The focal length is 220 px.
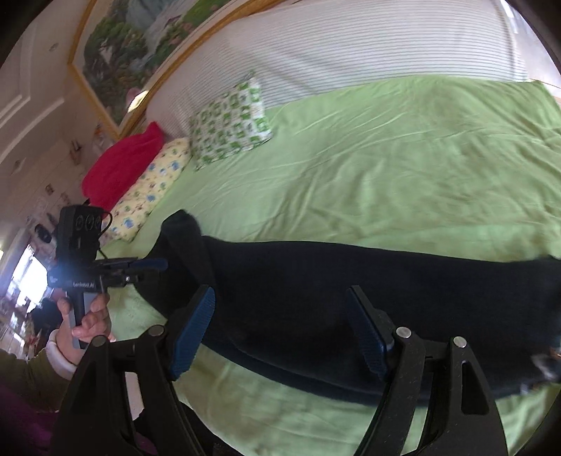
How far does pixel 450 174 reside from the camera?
19.7 centimetres

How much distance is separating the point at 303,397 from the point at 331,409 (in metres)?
0.026

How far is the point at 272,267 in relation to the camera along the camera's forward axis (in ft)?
0.723

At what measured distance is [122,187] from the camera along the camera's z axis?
0.644 m

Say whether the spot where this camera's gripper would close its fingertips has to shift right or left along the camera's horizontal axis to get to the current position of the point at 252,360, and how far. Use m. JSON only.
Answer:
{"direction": "left", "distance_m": 0.026}

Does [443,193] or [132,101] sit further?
[132,101]

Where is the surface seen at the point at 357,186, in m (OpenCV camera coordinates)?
(0.107, -0.061, 0.278)

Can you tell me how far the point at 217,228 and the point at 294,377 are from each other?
0.321m

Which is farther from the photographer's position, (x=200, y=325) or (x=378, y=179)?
(x=378, y=179)

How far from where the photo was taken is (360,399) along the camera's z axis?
10.9 cm

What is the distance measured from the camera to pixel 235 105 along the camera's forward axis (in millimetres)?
556

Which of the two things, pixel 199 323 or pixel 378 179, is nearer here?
pixel 199 323

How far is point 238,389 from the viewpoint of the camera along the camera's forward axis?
6.38 inches

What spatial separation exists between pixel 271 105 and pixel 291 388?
2.212 feet

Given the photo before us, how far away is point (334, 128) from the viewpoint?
17.26 inches

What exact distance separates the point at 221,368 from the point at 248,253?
0.452 feet

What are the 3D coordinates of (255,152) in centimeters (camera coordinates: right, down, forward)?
(-6.6, -21.7, 57.0)

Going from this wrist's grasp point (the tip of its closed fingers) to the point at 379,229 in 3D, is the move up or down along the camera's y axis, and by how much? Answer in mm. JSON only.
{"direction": "up", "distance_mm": 37}

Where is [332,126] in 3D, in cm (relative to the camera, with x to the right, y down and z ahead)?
(12.5, -24.1, 44.8)

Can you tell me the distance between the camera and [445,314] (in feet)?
0.348

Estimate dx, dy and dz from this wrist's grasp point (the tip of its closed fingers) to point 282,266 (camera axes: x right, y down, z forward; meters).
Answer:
(0.002, 0.000, 0.086)

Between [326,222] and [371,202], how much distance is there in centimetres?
6.1

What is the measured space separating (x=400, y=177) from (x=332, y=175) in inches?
4.47

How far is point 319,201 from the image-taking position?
303mm

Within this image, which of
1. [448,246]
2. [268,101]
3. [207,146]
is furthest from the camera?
[207,146]

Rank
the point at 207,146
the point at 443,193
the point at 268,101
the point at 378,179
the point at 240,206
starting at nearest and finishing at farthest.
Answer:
the point at 443,193 → the point at 378,179 → the point at 240,206 → the point at 268,101 → the point at 207,146

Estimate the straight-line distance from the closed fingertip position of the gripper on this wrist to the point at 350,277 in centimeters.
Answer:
7.1
